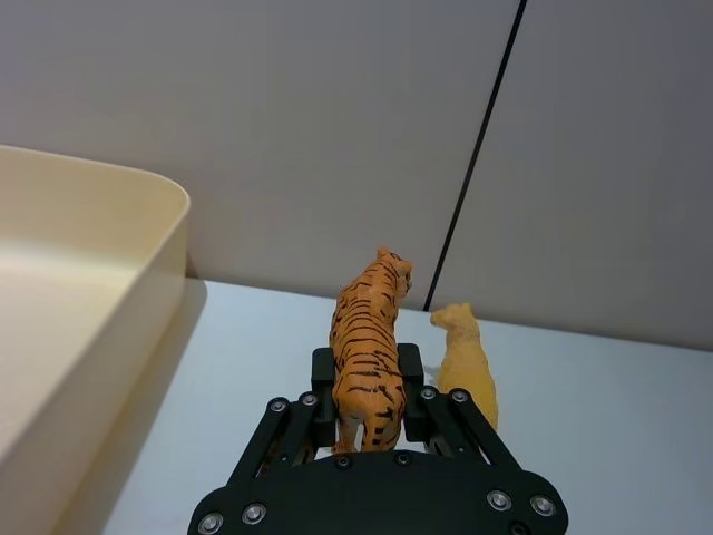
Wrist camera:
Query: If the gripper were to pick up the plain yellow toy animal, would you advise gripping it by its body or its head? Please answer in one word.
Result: Body
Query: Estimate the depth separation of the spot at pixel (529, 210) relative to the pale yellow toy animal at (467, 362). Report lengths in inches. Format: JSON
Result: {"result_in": 3.2}
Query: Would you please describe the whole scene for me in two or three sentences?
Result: A black gripper reaches over a white surface, with an orange, black-striped tiger toy between its fingers. A plain yellow toy animal stands just to the right, and part of a cream-coloured container is visible on the left. Behind them is a plain grey backdrop with a dark slanting line running across it.
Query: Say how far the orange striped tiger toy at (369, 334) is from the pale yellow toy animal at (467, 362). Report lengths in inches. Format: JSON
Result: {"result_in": 3.6}
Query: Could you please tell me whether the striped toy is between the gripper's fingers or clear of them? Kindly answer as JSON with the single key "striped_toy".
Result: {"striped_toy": "between the fingers"}
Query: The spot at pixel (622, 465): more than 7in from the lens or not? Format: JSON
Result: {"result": true}
